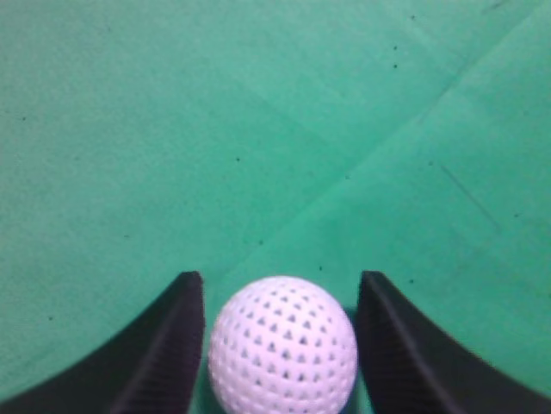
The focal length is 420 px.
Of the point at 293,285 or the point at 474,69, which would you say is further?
the point at 474,69

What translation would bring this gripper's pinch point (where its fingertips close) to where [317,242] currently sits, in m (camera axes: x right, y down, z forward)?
(0.012, -0.015, 0.019)

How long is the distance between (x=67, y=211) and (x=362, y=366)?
3.96 inches

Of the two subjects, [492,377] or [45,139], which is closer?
[492,377]

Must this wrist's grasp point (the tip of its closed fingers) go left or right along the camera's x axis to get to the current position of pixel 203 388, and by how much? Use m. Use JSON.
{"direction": "left", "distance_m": 0.025}

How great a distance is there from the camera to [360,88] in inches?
5.69

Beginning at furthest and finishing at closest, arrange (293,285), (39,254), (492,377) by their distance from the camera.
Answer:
(39,254) → (293,285) → (492,377)

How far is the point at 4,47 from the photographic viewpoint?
5.49 inches

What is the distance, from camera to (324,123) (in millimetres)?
143

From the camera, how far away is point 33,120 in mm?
138

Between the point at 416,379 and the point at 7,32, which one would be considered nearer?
the point at 416,379

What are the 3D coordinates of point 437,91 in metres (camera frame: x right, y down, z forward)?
(0.055, -0.034, 0.146)

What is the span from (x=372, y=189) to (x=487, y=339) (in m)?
0.06

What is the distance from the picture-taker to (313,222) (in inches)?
5.51

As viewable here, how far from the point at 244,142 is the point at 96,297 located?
0.224 ft

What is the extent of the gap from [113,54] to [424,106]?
0.347ft

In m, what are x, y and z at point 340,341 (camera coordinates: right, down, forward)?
(0.016, 0.036, 0.102)

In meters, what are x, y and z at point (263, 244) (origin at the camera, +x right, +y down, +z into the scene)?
(-0.004, 0.017, 0.139)

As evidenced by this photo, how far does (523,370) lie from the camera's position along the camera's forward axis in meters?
0.14

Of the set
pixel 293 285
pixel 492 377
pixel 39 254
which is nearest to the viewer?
pixel 492 377

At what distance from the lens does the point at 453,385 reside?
0.224ft

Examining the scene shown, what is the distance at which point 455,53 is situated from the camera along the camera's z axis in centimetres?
14.7

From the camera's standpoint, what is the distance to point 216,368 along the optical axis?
0.10 meters

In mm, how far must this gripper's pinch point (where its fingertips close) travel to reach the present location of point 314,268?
22

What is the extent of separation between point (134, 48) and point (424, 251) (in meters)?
0.12

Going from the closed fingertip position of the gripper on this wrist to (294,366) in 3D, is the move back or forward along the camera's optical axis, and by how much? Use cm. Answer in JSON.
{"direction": "back", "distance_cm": 2.5}

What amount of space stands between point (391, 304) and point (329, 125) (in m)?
0.07
